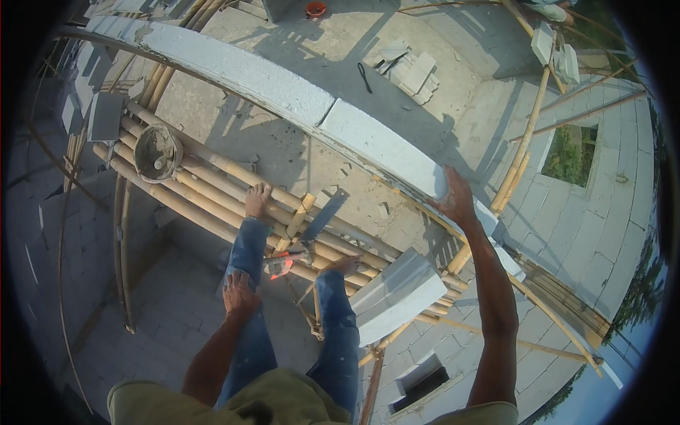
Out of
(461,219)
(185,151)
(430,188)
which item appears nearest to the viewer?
(461,219)

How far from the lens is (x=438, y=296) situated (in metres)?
1.012

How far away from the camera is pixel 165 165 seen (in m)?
0.673

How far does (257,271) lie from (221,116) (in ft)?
7.500

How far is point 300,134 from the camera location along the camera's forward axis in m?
2.472

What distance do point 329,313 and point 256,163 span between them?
2151 millimetres

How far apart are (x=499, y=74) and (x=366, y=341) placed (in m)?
3.713

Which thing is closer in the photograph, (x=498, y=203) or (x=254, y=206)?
(x=254, y=206)

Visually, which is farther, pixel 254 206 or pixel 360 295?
pixel 360 295

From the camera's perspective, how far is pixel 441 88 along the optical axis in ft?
8.391

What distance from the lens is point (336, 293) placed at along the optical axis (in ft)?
2.804

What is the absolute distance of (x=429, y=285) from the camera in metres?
0.945

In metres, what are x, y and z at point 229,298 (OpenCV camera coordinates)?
(-0.308, 0.241, 0.509)

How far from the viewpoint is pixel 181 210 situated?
0.821 metres

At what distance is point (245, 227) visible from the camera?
2.655ft

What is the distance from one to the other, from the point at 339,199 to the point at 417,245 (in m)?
1.598

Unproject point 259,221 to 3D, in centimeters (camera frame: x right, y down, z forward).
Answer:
(-34.5, 4.4, 87.6)

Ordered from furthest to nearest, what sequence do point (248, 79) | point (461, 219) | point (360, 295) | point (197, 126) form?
point (197, 126) > point (360, 295) > point (461, 219) > point (248, 79)

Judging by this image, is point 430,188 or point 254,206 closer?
point 430,188

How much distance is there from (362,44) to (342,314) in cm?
302.9

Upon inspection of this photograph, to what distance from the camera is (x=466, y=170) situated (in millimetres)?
2187

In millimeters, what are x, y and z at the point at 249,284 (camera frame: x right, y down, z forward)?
(-267, 212, 571)

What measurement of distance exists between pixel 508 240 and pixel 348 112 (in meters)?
1.633
